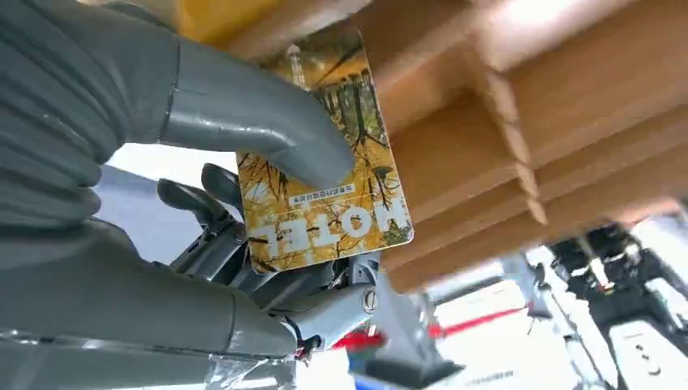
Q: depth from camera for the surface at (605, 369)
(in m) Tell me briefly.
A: Close to 1.73m.
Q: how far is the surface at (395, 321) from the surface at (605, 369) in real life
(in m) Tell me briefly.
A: Estimated: 1.20m.
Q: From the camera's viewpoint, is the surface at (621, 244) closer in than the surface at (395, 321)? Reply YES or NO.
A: NO
